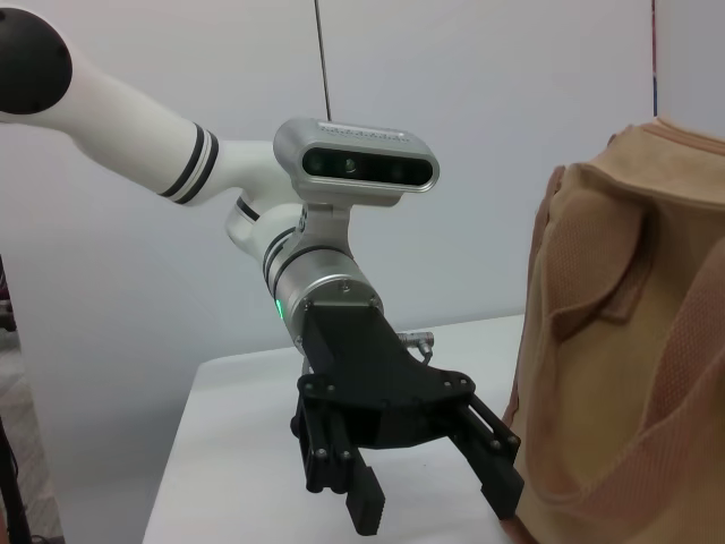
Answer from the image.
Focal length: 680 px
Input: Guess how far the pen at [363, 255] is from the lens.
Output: pen not visible
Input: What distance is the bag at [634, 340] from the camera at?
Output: 283 mm
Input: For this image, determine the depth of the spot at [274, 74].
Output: 779 mm
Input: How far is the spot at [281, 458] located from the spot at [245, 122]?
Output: 403 mm
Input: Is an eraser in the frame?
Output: nope
